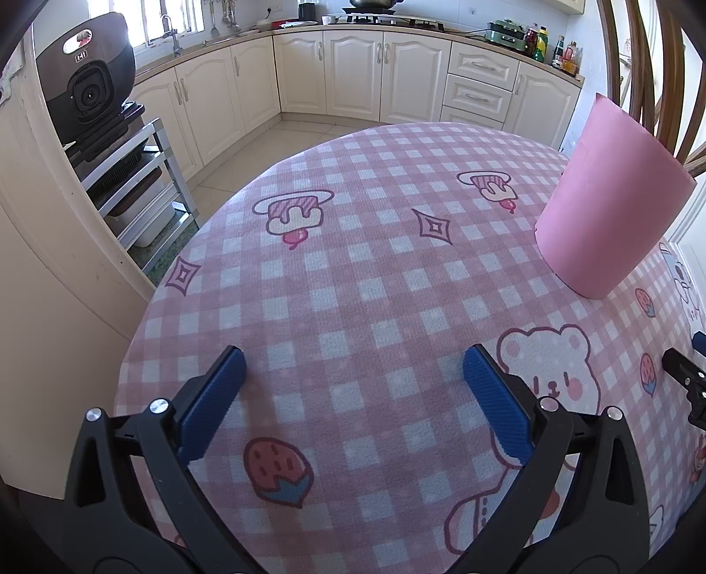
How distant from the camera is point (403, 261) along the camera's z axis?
142mm

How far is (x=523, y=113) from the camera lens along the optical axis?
1.179 m

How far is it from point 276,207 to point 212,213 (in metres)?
1.248

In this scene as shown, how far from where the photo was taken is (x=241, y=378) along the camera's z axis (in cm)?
10.1

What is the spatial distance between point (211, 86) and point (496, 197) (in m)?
1.614

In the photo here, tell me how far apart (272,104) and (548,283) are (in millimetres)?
2098

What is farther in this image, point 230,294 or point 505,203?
point 505,203

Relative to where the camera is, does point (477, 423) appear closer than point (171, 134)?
Yes

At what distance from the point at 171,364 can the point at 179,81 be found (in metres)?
1.483

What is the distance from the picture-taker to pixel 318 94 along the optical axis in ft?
5.273

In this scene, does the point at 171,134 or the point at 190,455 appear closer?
the point at 190,455

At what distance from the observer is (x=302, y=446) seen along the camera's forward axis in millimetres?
88

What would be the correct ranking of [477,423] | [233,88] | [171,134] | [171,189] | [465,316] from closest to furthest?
[477,423] → [465,316] → [171,189] → [171,134] → [233,88]

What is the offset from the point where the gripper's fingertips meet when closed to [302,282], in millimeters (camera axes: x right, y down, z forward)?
(-26, -30, 3)

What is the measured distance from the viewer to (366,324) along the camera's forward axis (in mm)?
121

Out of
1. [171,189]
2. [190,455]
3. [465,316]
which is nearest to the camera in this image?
[190,455]

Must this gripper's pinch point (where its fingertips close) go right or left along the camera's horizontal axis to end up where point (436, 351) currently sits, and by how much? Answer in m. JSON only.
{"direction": "right", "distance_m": 0.036}

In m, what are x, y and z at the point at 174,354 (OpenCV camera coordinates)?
(-0.089, 0.040, 0.108)

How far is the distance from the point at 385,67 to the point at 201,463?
182.7 cm

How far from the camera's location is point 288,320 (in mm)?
122

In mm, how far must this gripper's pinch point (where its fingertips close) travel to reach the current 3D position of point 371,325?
17

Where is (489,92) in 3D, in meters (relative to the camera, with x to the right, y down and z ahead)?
(0.779, -1.042, 1.190)

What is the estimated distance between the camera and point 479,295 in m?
0.130

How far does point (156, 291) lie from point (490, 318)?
0.601ft

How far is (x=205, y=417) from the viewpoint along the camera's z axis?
7.1cm

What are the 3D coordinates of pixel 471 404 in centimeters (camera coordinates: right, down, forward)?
(4.9, 5.6, 9.8)

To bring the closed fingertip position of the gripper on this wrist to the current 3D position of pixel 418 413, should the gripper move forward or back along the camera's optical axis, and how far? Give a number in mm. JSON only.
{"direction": "back", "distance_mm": 34}
